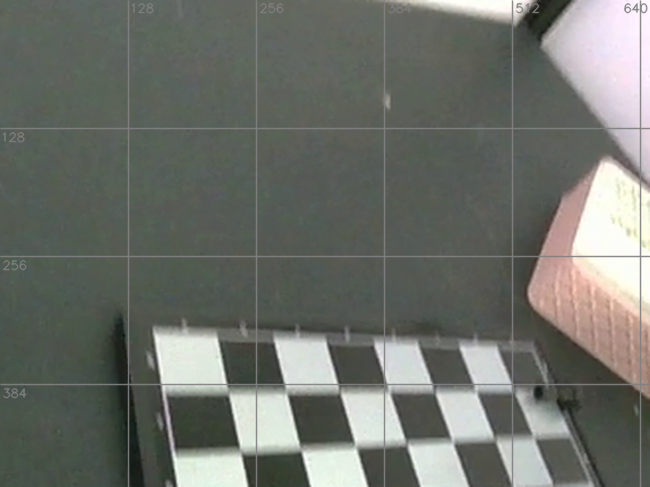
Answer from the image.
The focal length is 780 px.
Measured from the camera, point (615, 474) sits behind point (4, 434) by 0.160m.
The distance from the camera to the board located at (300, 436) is 0.375m.
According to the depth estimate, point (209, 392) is 0.368m from the camera.
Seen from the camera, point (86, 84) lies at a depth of 0.487m.
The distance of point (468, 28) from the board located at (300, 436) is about 0.569m.
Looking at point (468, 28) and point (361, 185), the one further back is point (468, 28).
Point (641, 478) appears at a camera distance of 0.496m.
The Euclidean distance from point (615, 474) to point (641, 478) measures 0.024m.
